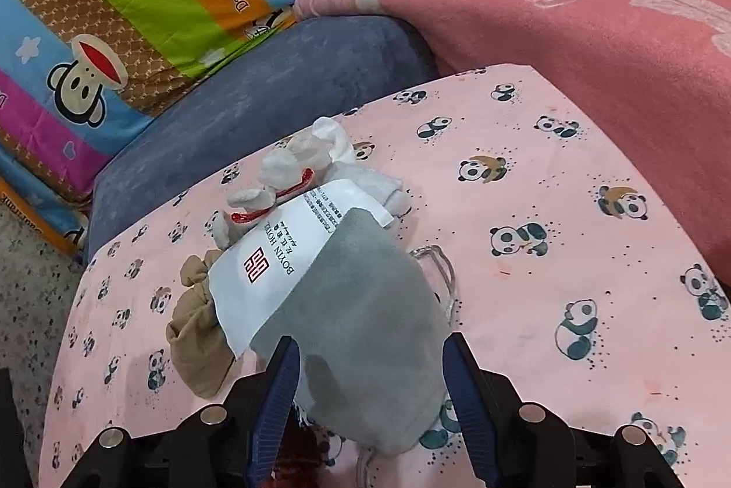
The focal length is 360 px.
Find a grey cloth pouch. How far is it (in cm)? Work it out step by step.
Pixel: (366, 320)
Endpoints: (311, 421), (423, 273)
Size in pixels = sqrt((423 - 311)^2 + (421 - 273)^2) = 186 px
Physical size ≈ 7.5 cm
Depth = focal length * physical size / size in pixels = 360 * 7.5 / 186 = 14.5 cm
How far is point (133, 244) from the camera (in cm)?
39.0
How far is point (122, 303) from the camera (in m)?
0.33
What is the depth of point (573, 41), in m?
0.28
